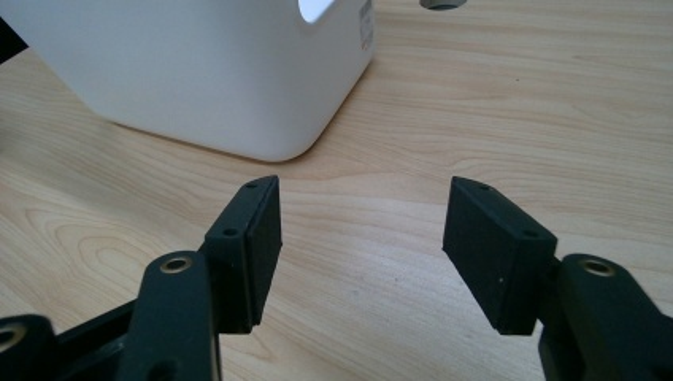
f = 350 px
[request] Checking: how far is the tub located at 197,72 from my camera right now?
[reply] 19.5 centimetres.
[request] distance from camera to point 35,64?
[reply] 45.9 centimetres.
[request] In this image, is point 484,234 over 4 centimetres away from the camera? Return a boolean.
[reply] True
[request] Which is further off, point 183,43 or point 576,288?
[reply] Point 183,43.
